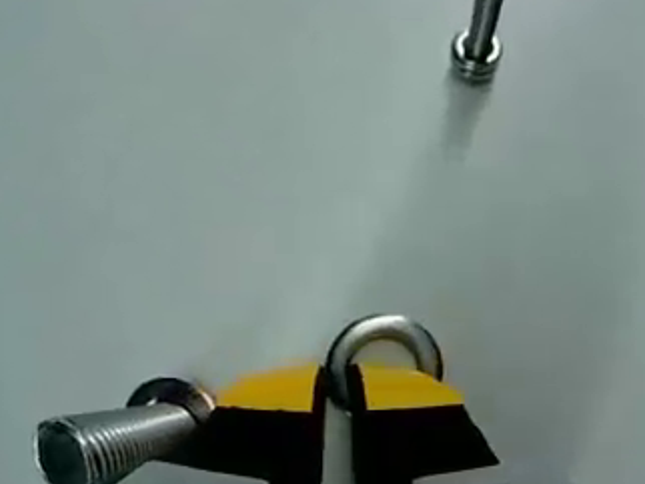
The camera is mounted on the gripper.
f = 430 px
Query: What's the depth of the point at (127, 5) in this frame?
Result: 194 mm
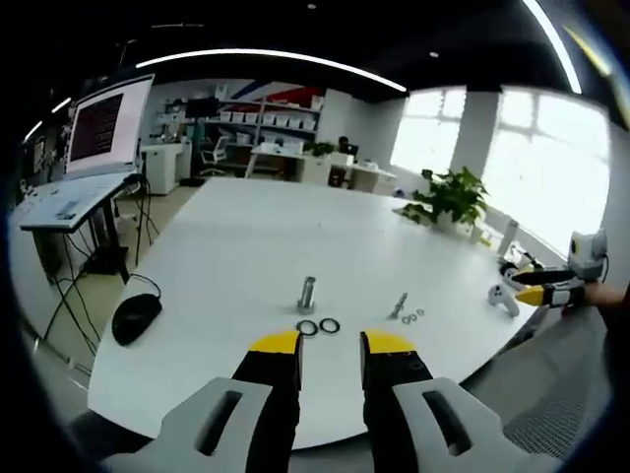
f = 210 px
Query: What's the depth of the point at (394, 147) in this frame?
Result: 4022 mm
